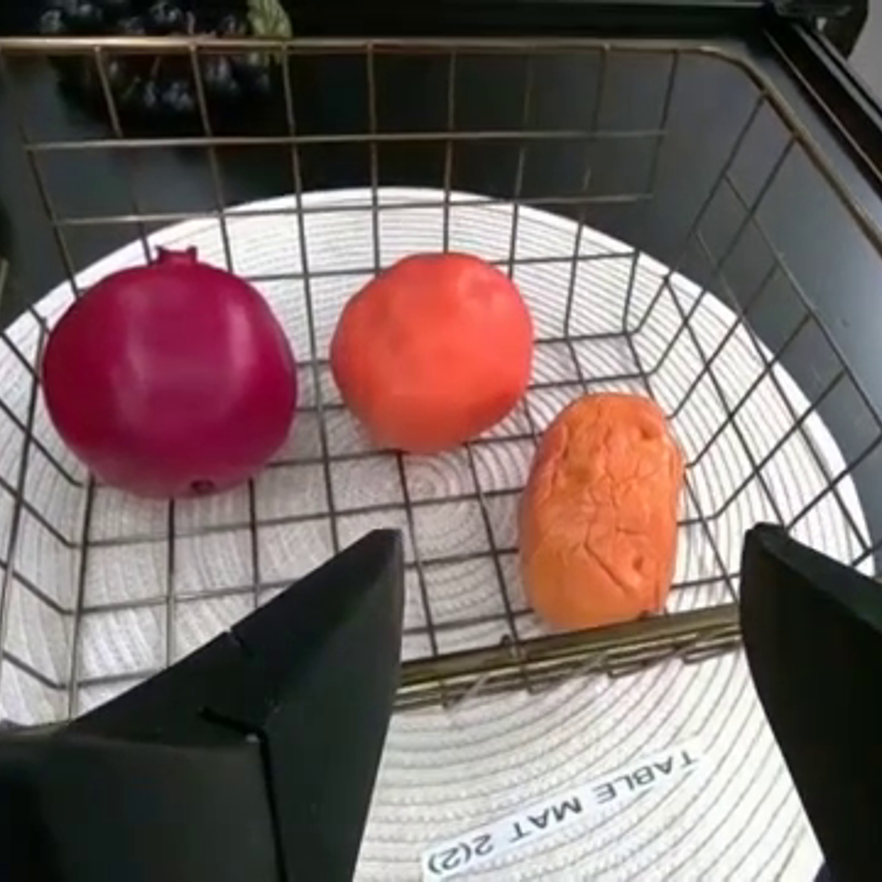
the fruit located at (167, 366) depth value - 247 mm
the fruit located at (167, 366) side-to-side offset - Left: 119 mm
